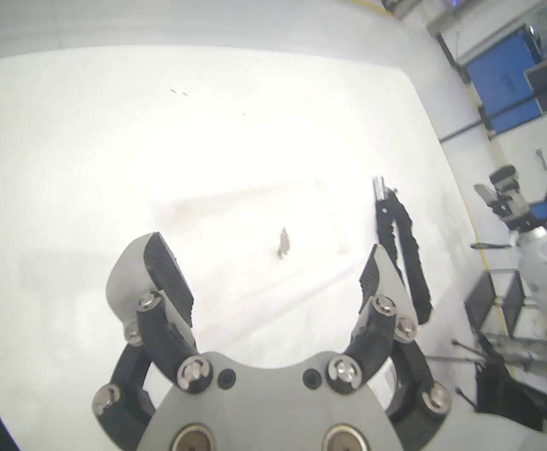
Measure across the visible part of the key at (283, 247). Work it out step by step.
Physical size ≈ 3.7 cm
Edges: (282, 258), (286, 231)
Size in the image = sqrt((286 - 282)^2 + (258 - 231)^2) = 27 px
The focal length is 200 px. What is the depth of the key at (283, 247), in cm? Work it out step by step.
Distance = focal length * physical size / size in the image = 200 * 3.7 / 27 = 27.4 cm
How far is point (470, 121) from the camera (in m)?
2.77
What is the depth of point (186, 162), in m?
0.24
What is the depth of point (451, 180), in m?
0.58
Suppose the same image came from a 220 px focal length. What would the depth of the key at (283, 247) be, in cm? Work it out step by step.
Distance = focal length * physical size / size in the image = 220 * 3.7 / 27 = 30.1 cm
